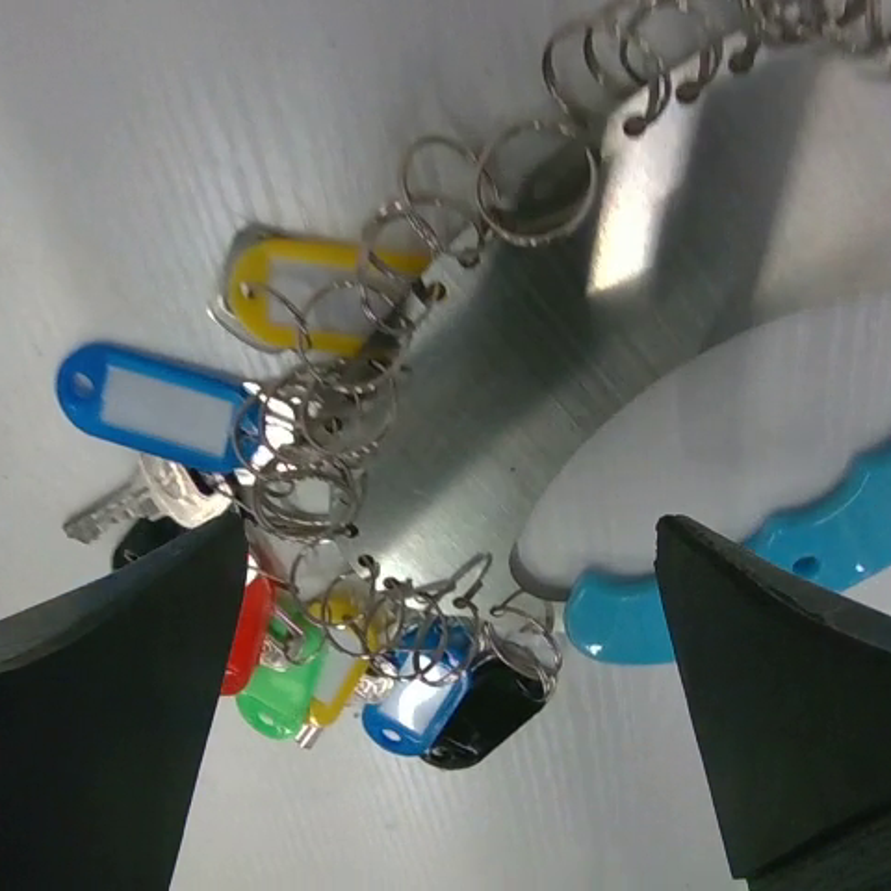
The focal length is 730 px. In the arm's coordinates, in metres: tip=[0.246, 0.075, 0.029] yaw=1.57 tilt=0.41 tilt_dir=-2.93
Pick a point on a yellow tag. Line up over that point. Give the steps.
Yellow tag: at (296, 268)
Spot straight below the gripper: (459, 472)
Error right in the picture ≈ -0.033 m
Error up in the picture ≈ 0.048 m
Picture right, in the arm's axes = (cos(yaw), sin(yaw)) = (cos(1.57), sin(1.57)) = (0.001, 1.000)
Picture up, in the arm's axes = (-sin(yaw), cos(yaw)) = (-1.000, 0.001)
Move = error right · picture right + error up · picture up = -0.033 · (0.001, 1.000) + 0.048 · (-1.000, 0.001) = (-0.048, -0.033) m
New position = tip + move = (0.246, 0.075) + (-0.048, -0.033) = (0.198, 0.042) m
Distance to move = √((-0.048)² + (-0.033)²) = 0.058 m
Lined up before moving (within 0.02 m)? 0.058 ≥ 0.02, so no
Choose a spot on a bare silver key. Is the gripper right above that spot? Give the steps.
Bare silver key: at (158, 490)
Spot straight below the gripper: (459, 472)
Error right in the picture ≈ -0.075 m
Error up in the picture ≈ -0.008 m
Picture right, in the arm's axes = (cos(yaw), sin(yaw)) = (cos(1.57), sin(1.57)) = (0.001, 1.000)
Picture up, in the arm's axes = (-sin(yaw), cos(yaw)) = (-1.000, 0.001)
Move = error right · picture right + error up · picture up = -0.075 · (0.001, 1.000) + (-0.008) · (-1.000, 0.001) = (0.008, -0.075) m
New position = tip + move = (0.246, 0.075) + (0.008, -0.075) = (0.254, 0.000) m
Distance to move = √(0.008² + (-0.075)²) = 0.075 m
Lined up (within 0.02 m)? 0.075 ≥ 0.02, so no
